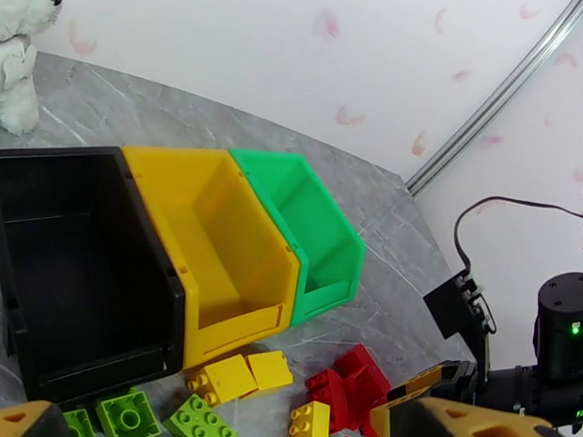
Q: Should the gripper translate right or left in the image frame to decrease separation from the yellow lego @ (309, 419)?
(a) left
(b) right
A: (b) right
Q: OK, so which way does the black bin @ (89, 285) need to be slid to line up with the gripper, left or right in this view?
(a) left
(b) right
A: (b) right
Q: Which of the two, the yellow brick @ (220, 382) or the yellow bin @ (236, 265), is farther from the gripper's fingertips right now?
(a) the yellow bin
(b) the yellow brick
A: (a) the yellow bin
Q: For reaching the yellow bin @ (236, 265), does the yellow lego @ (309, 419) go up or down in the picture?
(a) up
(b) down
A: (a) up
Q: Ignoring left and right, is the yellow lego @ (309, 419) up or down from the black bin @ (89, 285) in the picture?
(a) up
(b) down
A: (b) down
